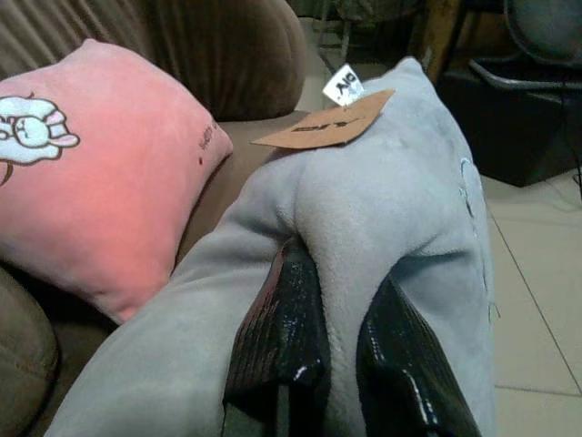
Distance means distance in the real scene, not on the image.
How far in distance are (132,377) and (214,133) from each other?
0.529m

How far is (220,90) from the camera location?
78.1cm

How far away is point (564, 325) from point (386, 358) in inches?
44.08

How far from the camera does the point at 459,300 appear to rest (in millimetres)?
104

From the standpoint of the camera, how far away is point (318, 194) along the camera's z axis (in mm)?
91

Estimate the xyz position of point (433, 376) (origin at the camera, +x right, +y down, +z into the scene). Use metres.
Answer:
(0.021, 0.025, 0.057)

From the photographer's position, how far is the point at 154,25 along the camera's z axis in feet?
2.256

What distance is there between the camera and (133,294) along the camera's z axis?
350mm

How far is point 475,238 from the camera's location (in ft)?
0.356

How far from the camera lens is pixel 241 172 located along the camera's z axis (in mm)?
619

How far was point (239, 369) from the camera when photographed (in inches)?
2.52

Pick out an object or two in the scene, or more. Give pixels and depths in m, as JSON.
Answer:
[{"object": "grey pillow", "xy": [392, 218], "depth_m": 0.081}]

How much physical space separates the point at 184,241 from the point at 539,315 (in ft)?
3.006

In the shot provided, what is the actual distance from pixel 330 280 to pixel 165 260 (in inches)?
14.19

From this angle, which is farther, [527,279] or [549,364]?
[527,279]

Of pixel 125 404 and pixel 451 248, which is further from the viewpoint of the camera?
pixel 451 248

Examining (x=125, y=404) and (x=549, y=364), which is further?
(x=549, y=364)

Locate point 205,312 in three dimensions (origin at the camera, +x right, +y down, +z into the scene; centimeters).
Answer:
(-2.4, 2.6, 9.8)
